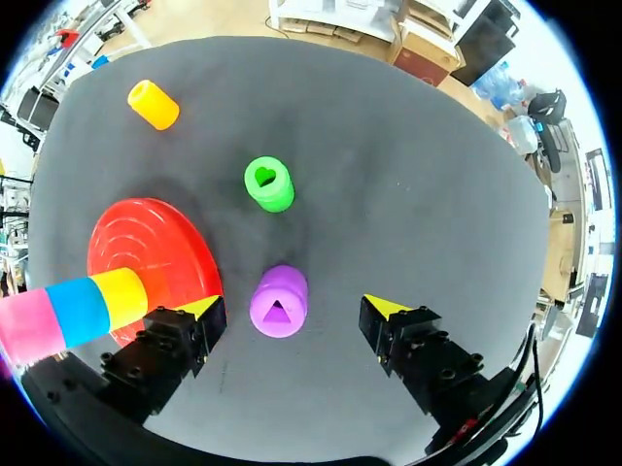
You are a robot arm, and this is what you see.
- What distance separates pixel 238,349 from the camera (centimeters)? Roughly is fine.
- Close to 15 centimeters.
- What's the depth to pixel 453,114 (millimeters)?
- It's roughly 155 millimeters from the lens.
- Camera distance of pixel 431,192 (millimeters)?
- The camera is 155 millimeters from pixel 431,192.
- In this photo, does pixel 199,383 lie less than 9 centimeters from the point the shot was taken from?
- no
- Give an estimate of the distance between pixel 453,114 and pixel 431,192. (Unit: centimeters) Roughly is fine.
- That's roughly 11 centimeters.
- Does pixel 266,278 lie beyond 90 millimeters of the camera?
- yes
